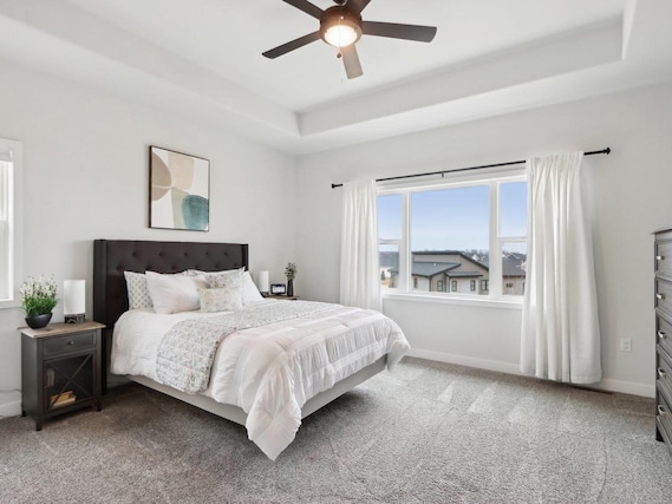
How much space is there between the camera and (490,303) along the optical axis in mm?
3815

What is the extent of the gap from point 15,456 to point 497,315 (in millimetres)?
3948

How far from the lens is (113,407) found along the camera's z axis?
3.00m

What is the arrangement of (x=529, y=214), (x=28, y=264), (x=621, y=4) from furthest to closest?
(x=529, y=214), (x=28, y=264), (x=621, y=4)

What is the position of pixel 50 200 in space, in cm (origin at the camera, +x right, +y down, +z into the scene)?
(-229, -42, 307)

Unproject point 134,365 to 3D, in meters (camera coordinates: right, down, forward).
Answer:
(-1.57, 0.89, 2.96)

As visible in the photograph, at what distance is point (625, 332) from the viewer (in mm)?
3134

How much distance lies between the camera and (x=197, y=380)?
2.38m

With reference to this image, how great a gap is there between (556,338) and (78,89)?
15.5 ft

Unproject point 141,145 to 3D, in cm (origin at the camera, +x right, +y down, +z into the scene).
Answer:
(-187, -102, 364)

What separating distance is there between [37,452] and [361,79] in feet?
12.5

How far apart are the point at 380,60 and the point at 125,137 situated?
8.06ft

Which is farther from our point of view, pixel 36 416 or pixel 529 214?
pixel 529 214

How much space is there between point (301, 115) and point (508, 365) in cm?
365

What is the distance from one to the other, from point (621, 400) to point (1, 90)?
17.8 feet

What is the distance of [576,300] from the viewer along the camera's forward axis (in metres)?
3.21

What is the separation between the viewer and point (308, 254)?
525cm

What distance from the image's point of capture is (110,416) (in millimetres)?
2852

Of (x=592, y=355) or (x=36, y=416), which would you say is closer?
(x=36, y=416)

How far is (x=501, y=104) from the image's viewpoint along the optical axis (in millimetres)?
3471

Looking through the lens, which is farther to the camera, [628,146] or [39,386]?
[628,146]

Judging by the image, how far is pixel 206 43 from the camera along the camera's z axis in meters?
3.04

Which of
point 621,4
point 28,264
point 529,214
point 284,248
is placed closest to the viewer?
point 621,4
